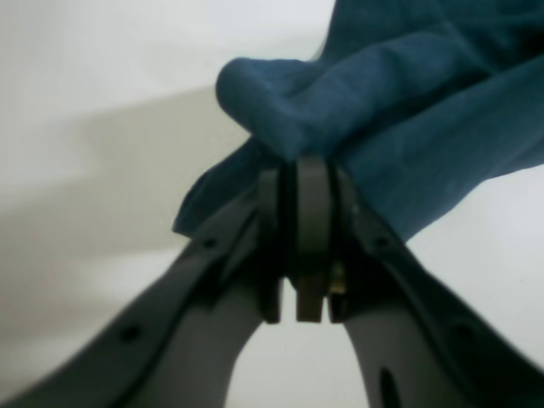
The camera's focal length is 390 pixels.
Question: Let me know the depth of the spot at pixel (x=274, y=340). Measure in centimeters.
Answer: 23.0 centimeters.

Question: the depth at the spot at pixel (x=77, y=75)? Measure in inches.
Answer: 8.9 inches.

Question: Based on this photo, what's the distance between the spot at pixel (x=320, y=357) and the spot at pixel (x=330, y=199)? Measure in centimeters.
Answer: 15.7 centimeters.

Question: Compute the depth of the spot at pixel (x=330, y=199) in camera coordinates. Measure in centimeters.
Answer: 9.5 centimeters.

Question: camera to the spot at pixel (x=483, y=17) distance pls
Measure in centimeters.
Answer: 16.3 centimeters.

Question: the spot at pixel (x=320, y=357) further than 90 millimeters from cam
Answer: Yes.

